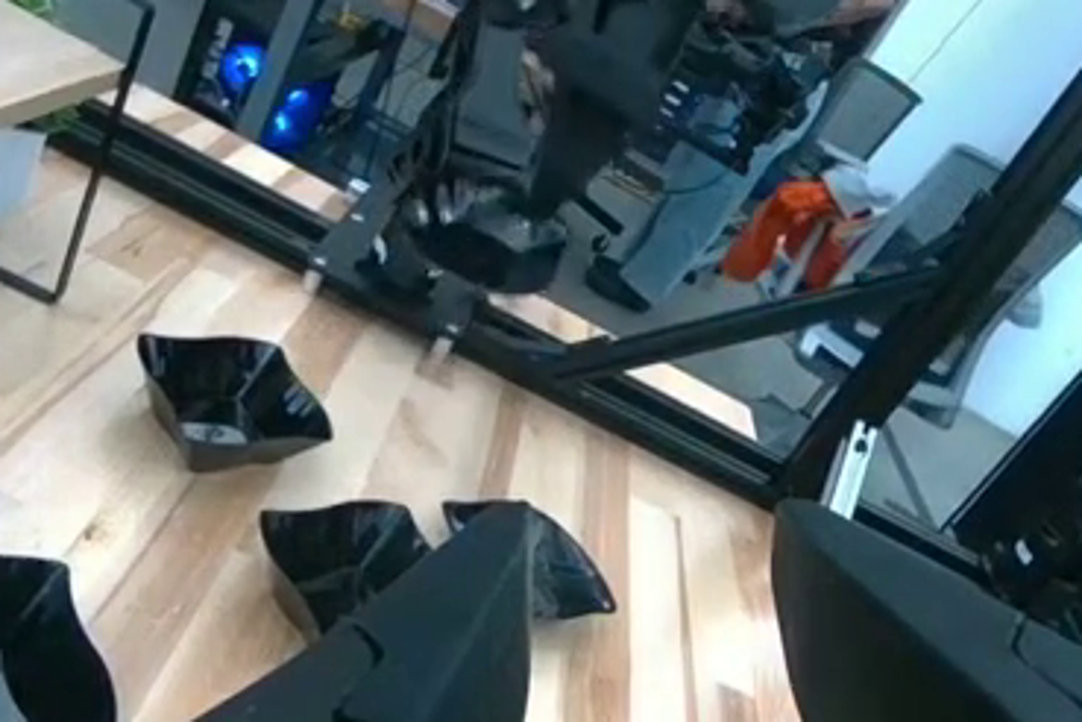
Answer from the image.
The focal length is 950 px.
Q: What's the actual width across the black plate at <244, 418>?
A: roughly 8.3 cm
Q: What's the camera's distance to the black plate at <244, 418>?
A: roughly 52.7 cm
